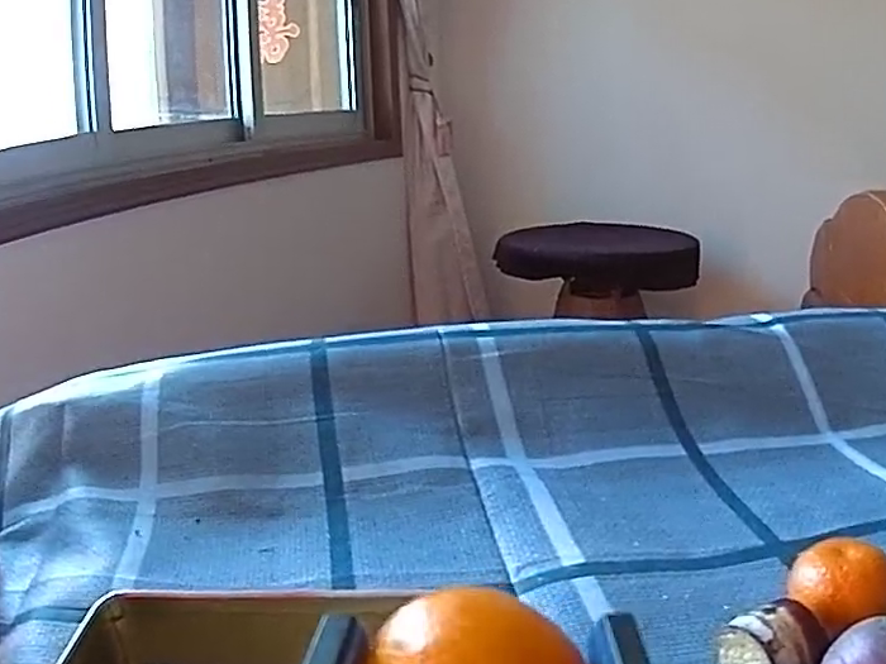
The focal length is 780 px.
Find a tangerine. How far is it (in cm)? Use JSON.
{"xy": [842, 584], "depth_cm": 27.5}
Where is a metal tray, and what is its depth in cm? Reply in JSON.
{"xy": [196, 633], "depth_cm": 26.3}
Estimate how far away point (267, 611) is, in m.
0.258
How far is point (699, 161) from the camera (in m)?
2.365
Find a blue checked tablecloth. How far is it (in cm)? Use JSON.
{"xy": [500, 436], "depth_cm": 44.7}
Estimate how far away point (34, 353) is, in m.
1.164
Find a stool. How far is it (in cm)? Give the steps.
Location: (598, 266)
Edge pixels: (495, 268), (698, 273)
Size in pixels = sqrt((698 - 495)**2 + (273 - 268)**2) = 203 px
Physical size ~ 57.7 cm
Distance = focal length * physical size / size in pixels = 780 * 57.7 / 203 = 221.7 cm
